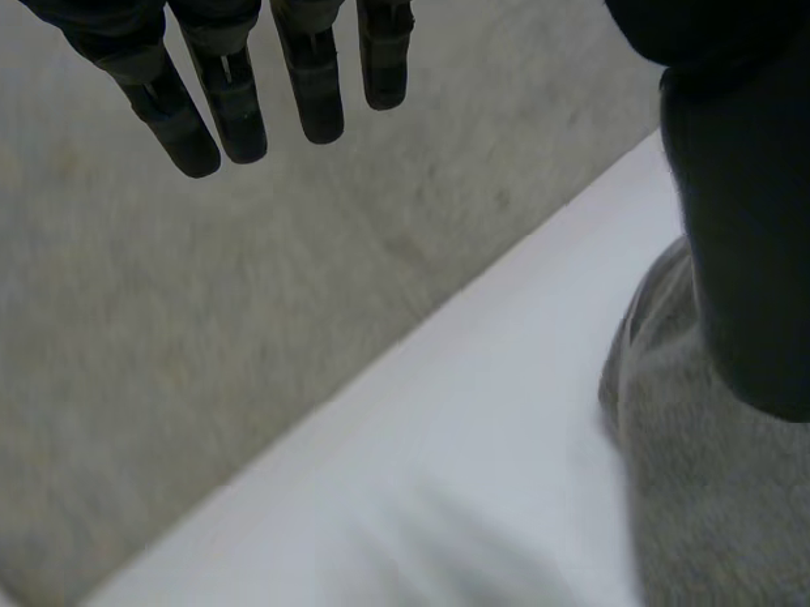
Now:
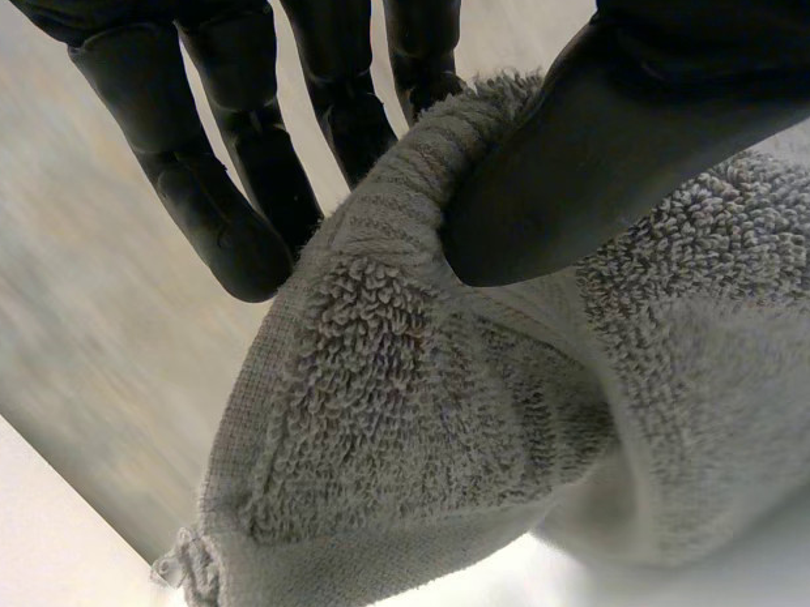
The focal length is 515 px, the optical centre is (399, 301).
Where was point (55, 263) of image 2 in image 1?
out of view
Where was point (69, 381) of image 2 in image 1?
out of view
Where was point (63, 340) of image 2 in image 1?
out of view
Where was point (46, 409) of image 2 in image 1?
out of view
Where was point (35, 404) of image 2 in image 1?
out of view
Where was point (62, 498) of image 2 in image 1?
out of view
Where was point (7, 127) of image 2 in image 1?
out of view
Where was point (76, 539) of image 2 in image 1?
out of view
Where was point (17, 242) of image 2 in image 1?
out of view
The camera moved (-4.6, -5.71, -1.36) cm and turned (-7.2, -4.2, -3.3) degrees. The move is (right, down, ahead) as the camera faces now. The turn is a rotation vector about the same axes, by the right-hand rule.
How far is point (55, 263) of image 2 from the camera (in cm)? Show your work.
Match in image 1: out of view, so can't triangulate
Depth ≈ 55.8 cm
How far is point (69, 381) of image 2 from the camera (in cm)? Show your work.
Match in image 1: out of view, so can't triangulate
Depth ≈ 58.0 cm
